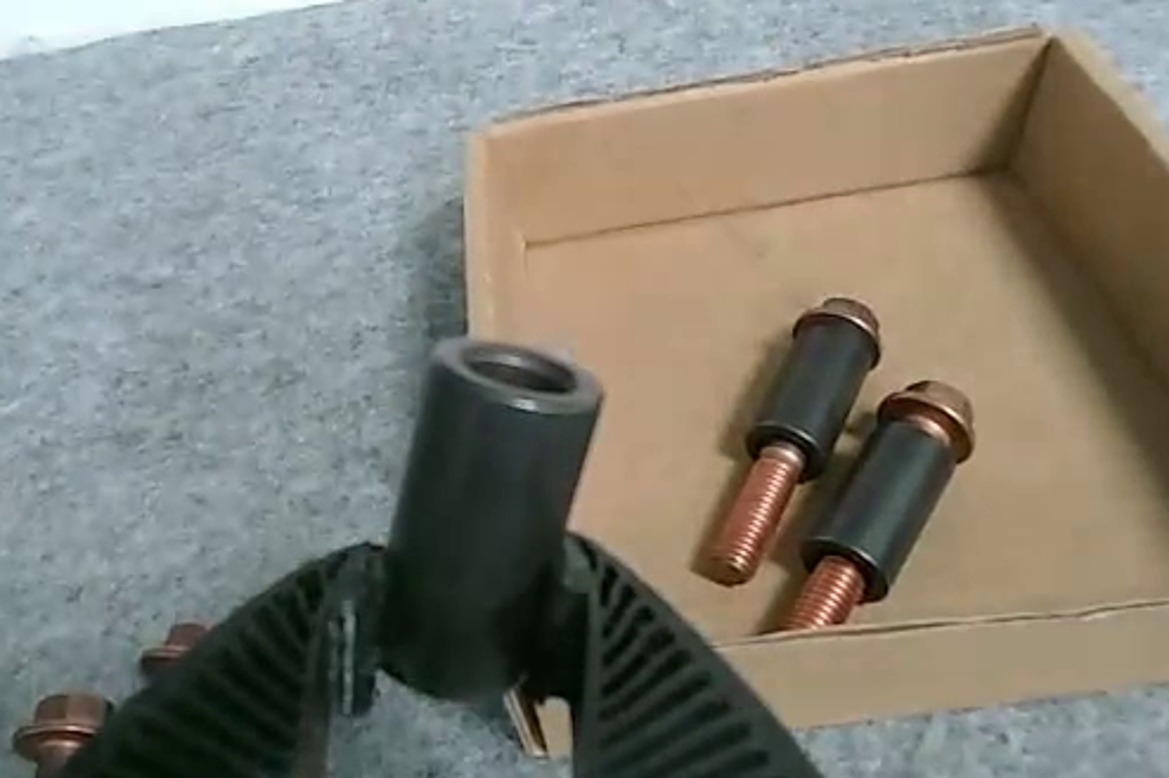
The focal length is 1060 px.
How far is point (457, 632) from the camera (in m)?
0.118
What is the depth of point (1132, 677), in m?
0.192
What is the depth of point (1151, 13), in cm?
34.7
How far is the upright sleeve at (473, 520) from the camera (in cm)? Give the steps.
Physical size ≈ 1.9 cm
Endpoints: (398, 503), (564, 541)
Size in the image = √((564 − 398)² + (541 − 503)²) = 170 px
Distance from the camera = focal length × physical size / size in the image = 1060 × 1.9 / 170 = 11.8 cm
